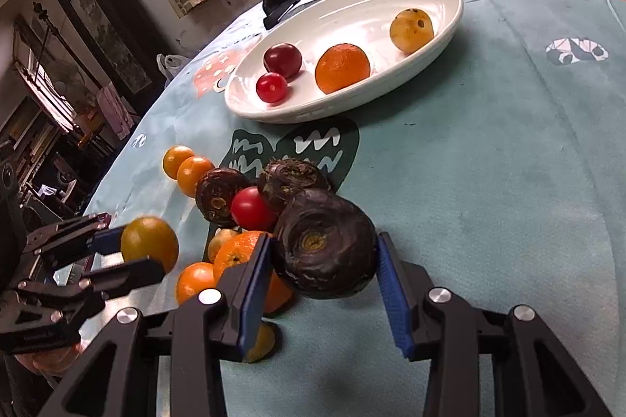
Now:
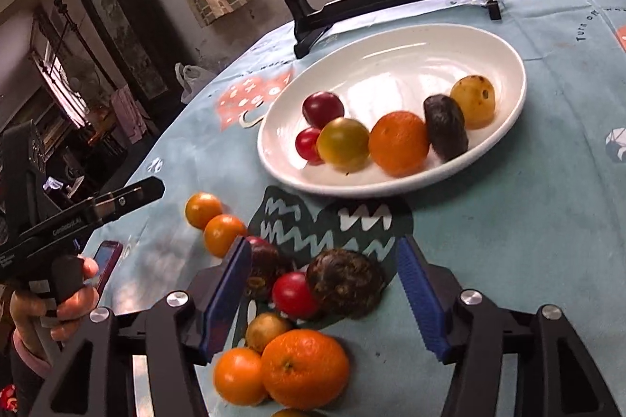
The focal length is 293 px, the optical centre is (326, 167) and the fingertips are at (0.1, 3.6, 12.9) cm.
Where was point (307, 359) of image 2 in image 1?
[252, 249]
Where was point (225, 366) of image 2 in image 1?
[185, 280]
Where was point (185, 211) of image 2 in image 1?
[163, 165]
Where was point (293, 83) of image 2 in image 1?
[258, 44]
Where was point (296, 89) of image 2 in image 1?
[261, 50]
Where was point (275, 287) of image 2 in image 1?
[233, 202]
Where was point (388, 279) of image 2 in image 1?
[336, 186]
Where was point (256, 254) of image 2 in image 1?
[216, 175]
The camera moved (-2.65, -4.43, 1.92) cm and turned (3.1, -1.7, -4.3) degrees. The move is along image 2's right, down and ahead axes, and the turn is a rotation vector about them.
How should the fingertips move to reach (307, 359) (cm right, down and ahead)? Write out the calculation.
Same point in image 1: (252, 249)
Lens distortion: too large to triangulate
Depth ≈ 11.4 cm
Right of the camera ≈ -0.9 cm
Down from the camera ≈ 8.9 cm
Offset = (right, down, depth) − fingertips = (-0.9, 8.9, 11.4) − (0.1, 3.6, 12.9) = (-1.0, 5.3, -1.5) cm
Is that point where the fingertips would close? no
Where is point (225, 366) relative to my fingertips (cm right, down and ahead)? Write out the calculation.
Same point in image 1: (185, 280)
Lens distortion: too large to triangulate
Depth ≈ 12.8 cm
Right of the camera ≈ -5.6 cm
Down from the camera ≈ 11.1 cm
Offset = (right, down, depth) − fingertips = (-5.6, 11.1, 12.8) − (0.1, 3.6, 12.9) = (-5.7, 7.5, -0.1) cm
Is that point where the fingertips would close? no
